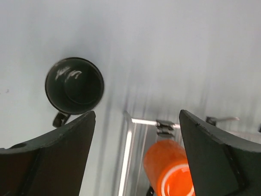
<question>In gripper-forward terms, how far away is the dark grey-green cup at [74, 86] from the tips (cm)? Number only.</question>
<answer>14.7</answer>
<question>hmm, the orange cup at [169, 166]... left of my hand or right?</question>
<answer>right</answer>
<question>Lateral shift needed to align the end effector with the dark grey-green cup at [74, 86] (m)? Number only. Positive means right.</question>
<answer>-0.127</answer>
